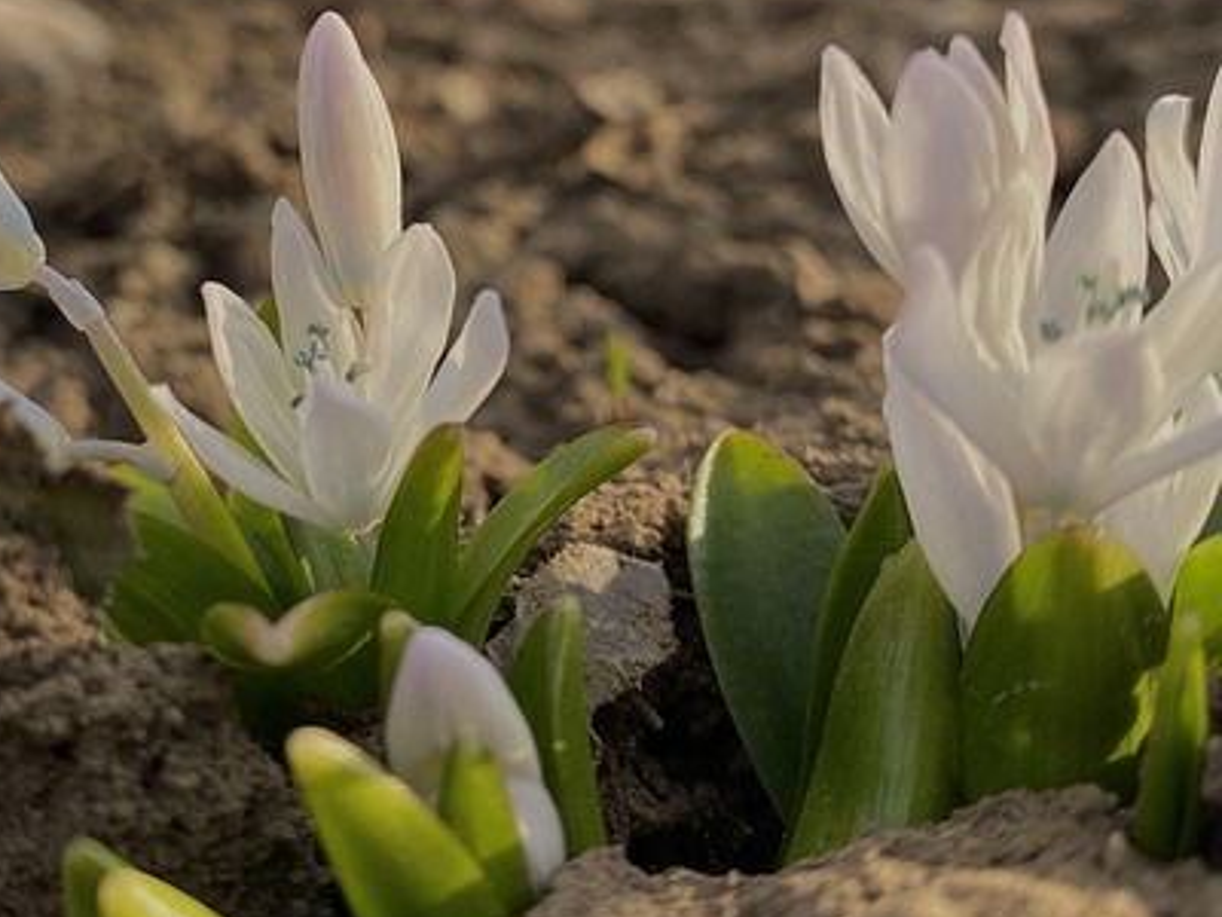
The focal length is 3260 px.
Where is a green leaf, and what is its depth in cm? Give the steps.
Location: (762, 594)
Edge pixels: (750, 435), (783, 820)
Size in the image = √((783 - 750)² + (820 - 435)²) = 386 px
Physical size ≈ 2.7 cm
Distance from the camera = focal length × physical size / size in the image = 3260 × 2.7 / 386 = 22.8 cm
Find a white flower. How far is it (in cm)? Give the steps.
Location: (343, 322)
Edge pixels: (331, 530), (343, 22)
Size in the image = √((343 - 331)² + (530 - 22)²) = 508 px
Physical size ≈ 3.3 cm
Distance from the camera = focal length × physical size / size in the image = 3260 × 3.3 / 508 = 21.2 cm
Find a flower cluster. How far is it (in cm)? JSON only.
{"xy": [279, 371], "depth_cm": 21.6}
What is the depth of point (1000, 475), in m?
0.197
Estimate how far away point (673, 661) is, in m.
0.231
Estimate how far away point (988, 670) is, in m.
0.200
